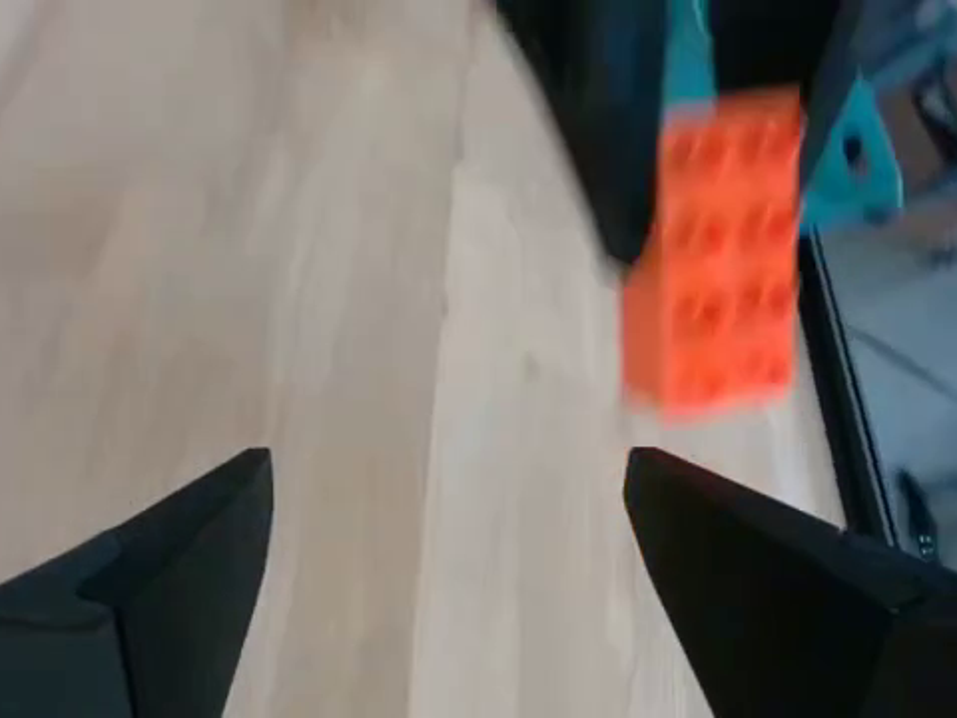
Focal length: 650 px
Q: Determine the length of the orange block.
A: 6.3 cm.
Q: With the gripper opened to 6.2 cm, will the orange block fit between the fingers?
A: Yes.
